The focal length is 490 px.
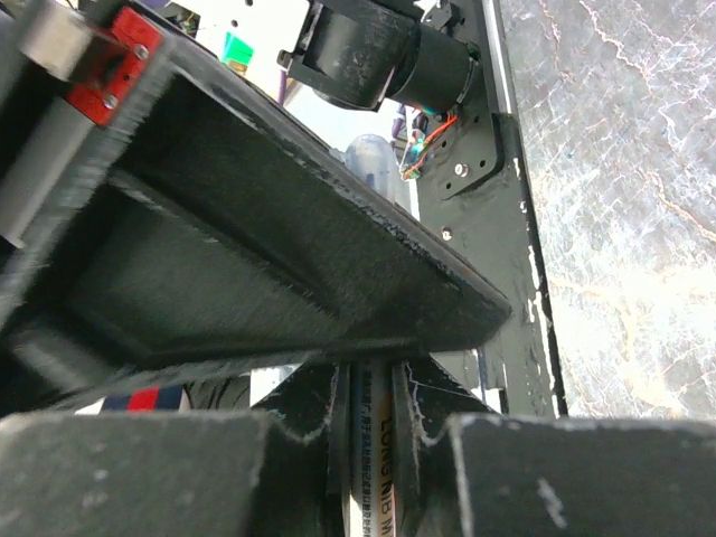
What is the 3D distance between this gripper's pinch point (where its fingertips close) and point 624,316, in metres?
0.181

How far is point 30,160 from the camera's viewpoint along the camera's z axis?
85mm

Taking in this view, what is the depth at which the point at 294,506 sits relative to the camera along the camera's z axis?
0.039 m

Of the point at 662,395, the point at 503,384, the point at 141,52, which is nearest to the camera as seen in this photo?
the point at 141,52

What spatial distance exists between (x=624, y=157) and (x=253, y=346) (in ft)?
0.843

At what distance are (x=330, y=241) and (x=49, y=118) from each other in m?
0.053

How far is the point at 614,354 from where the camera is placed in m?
0.263

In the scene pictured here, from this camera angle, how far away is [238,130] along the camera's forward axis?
9.0 cm

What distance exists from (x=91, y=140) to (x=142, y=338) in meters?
0.043

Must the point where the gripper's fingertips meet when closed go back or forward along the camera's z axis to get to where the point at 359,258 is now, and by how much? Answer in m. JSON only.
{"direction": "back", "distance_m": 0.049}

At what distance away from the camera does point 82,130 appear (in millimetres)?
82

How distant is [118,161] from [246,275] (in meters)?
0.032

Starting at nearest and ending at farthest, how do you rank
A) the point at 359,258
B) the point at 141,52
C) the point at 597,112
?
the point at 141,52, the point at 359,258, the point at 597,112

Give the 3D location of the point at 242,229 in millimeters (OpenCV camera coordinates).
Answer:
(-23, -8, 98)

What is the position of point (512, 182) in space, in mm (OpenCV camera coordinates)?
(113, -62, 347)

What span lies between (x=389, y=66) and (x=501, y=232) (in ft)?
0.469

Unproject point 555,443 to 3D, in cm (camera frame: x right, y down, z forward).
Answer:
(1.4, 1.2, 3.3)

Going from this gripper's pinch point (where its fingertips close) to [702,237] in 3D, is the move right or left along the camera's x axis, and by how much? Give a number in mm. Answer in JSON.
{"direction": "right", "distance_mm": 165}

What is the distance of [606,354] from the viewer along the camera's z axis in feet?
0.874

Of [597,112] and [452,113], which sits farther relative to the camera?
[452,113]

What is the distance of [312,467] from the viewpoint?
0.047m

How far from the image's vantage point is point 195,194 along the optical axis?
0.094 meters

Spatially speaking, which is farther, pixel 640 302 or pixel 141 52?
pixel 640 302

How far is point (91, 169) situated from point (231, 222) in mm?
25

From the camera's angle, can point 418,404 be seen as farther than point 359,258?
No

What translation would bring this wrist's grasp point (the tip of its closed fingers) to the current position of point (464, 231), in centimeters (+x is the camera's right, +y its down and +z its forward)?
(8.0, -4.7, 23.2)

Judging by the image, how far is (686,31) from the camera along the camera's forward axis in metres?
0.251
